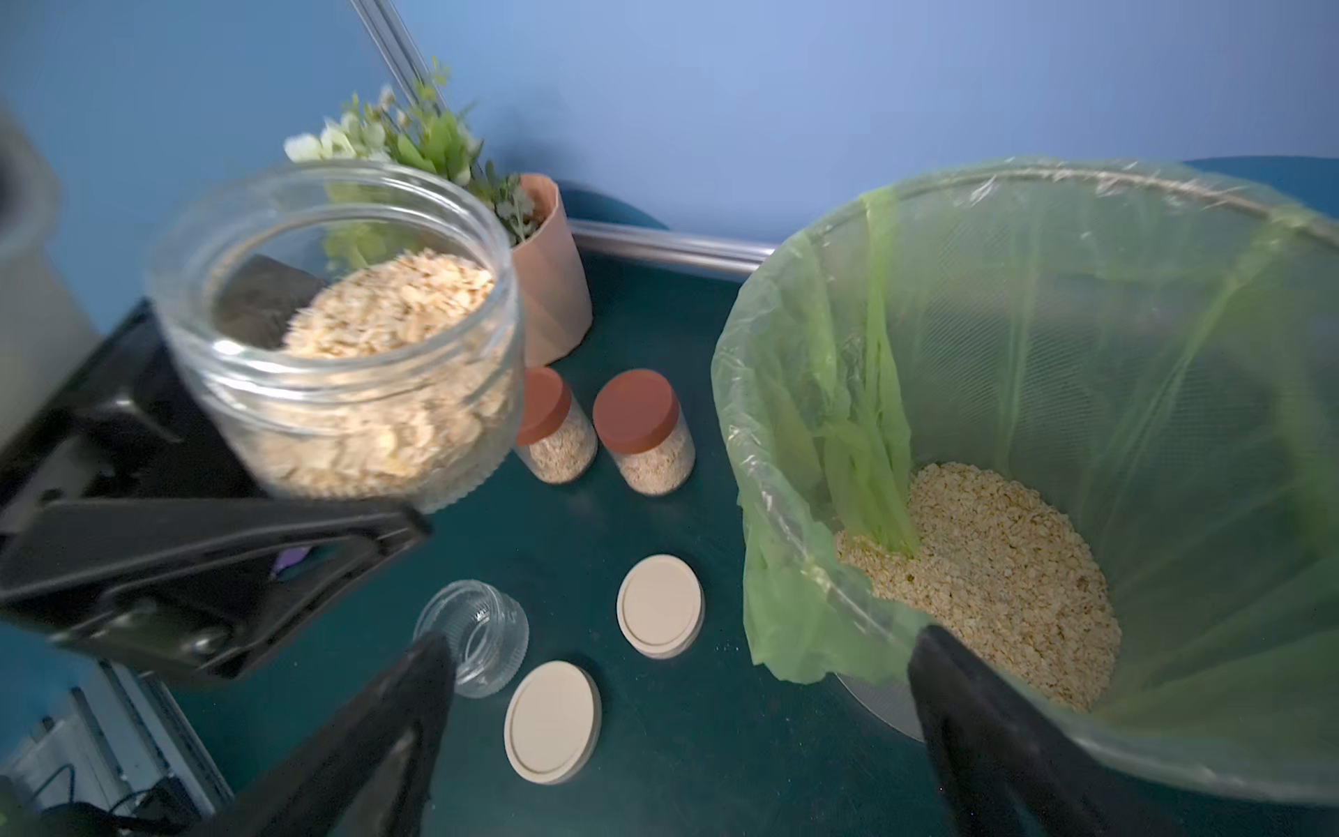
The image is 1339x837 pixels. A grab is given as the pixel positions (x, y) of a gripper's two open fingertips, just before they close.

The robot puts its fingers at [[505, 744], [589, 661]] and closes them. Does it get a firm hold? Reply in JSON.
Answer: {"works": true}

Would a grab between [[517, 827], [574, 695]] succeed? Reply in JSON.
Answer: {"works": false, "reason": "finger_hits_object"}

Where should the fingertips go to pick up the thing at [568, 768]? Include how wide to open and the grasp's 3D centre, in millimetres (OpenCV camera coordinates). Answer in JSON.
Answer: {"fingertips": [[535, 790], [576, 660]], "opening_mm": 90, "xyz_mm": [-98, 265, 404]}

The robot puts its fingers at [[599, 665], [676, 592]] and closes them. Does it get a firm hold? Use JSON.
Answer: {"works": false, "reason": "finger_hits_object"}

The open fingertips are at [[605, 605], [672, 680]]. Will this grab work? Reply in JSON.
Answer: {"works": false, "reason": "slips"}

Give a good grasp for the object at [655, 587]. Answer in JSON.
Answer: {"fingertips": [[624, 643], [695, 568]]}

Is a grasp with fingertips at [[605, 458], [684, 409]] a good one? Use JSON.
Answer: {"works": true}

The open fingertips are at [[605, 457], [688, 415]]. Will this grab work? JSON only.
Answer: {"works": true}

